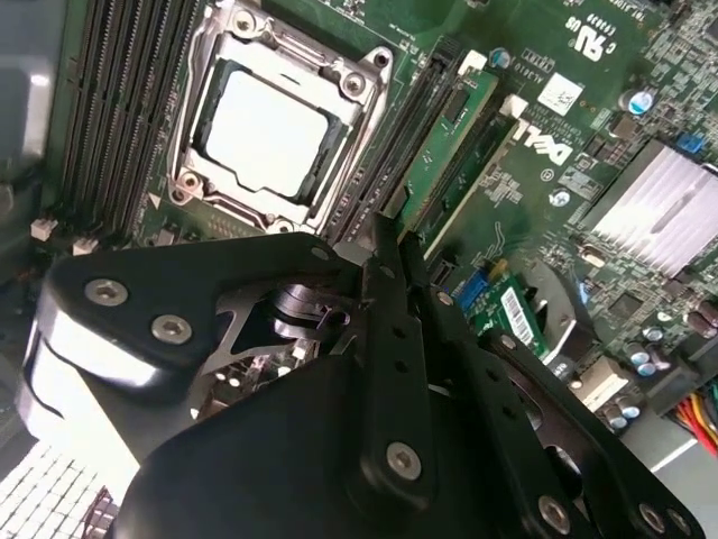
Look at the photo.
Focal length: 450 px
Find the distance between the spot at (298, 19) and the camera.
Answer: Roughly 0.167 m from the viewpoint.
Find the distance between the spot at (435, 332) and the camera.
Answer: Roughly 0.118 m from the viewpoint.
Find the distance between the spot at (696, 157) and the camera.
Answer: Roughly 0.174 m from the viewpoint.
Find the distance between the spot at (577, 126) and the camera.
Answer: Roughly 0.175 m from the viewpoint.
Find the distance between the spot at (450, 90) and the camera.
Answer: Roughly 0.171 m from the viewpoint.
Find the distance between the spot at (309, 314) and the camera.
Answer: Roughly 0.115 m from the viewpoint.
